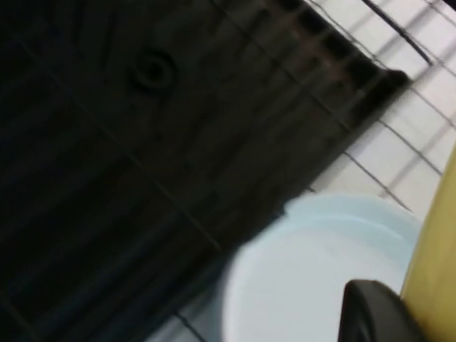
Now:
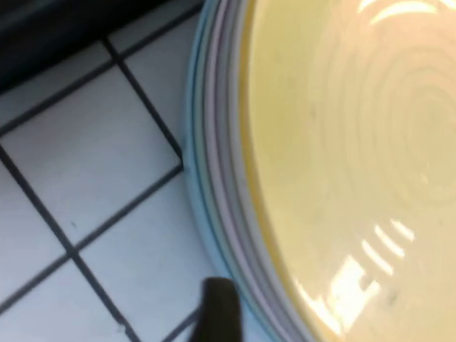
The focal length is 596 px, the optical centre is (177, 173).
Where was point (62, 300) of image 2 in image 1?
out of view
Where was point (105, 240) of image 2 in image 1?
out of view
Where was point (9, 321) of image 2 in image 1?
out of view
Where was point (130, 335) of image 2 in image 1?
out of view
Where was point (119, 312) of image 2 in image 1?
out of view
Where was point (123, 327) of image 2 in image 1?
out of view
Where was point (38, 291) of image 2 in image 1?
out of view
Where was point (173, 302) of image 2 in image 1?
out of view
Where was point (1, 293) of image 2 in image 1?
out of view
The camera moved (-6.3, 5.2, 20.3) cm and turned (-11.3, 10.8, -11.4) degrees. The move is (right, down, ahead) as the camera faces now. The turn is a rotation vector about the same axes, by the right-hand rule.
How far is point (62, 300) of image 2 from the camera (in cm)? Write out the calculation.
Match in image 1: out of view, so can't triangulate
Depth: about 21.2 cm
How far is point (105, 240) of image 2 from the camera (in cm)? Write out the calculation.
Match in image 1: out of view, so can't triangulate
Depth: about 22.3 cm
